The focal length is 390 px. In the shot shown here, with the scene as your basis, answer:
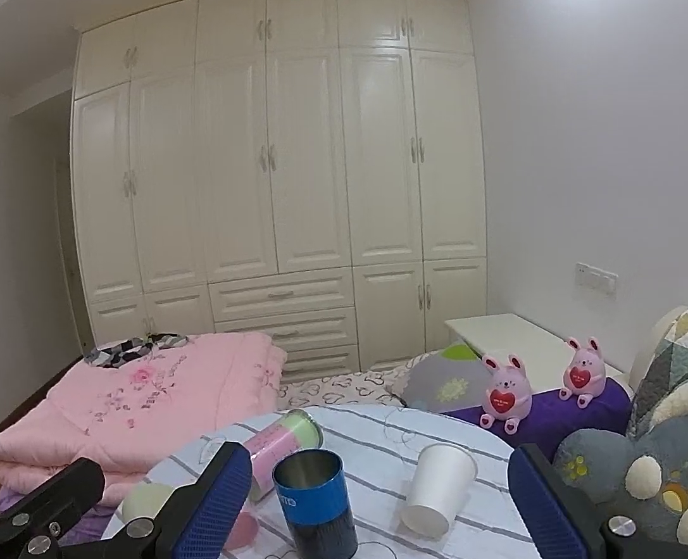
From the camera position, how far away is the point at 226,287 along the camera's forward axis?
206.5 centimetres

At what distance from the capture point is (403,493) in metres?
0.406

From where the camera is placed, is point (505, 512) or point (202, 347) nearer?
point (505, 512)

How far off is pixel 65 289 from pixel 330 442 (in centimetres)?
375.5

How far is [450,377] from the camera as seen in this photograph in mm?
1309

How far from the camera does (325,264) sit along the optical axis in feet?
6.925

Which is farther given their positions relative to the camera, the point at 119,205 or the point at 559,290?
the point at 119,205

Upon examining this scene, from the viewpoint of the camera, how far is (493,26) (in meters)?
1.723

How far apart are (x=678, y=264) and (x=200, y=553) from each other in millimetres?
1276

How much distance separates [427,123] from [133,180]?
165.9 centimetres

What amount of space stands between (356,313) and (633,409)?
5.150 ft

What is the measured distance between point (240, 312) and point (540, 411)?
5.480 feet

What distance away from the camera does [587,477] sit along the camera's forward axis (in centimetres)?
64.1

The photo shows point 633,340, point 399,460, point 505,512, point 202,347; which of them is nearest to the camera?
point 505,512

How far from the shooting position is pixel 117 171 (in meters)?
1.908

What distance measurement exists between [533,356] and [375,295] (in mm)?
1002

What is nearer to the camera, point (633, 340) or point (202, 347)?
point (633, 340)

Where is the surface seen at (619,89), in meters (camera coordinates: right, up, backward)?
(0.902, 0.708, -0.976)

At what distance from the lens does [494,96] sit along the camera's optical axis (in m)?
1.876

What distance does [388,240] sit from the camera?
213.4 cm

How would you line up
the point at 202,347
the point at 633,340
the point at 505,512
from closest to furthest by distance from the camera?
the point at 505,512 < the point at 633,340 < the point at 202,347

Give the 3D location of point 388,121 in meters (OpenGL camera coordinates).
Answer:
(0.226, 0.886, -2.035)

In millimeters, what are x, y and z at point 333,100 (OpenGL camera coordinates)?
(-71, 987, -1990)
